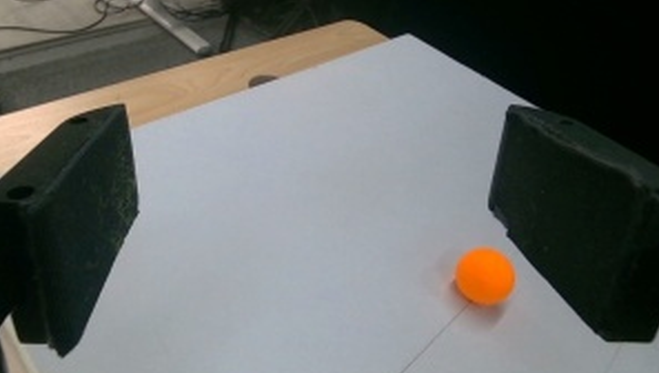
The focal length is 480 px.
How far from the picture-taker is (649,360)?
0.370 metres

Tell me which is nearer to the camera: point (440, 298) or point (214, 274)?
point (214, 274)

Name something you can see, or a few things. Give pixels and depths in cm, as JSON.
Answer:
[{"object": "ball", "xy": [484, 276], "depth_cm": 34.6}]

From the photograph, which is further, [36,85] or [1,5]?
[1,5]

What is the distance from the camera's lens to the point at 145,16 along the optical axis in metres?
1.972

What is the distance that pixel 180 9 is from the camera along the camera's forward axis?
6.790 feet

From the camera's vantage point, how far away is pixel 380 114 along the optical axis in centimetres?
52.9

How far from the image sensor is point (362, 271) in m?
0.362

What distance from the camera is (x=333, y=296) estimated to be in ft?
1.116

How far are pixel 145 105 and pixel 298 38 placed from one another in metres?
0.266

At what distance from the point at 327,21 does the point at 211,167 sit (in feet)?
4.589

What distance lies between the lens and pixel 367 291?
351 mm

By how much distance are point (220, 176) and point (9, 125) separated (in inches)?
8.16

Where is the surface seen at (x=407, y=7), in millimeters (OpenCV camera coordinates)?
(242, -566, 1536)

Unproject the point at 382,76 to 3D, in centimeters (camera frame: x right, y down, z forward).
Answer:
(6.3, -13.4, 59.2)

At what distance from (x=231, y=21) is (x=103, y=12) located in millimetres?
543

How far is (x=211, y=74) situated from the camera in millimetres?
557
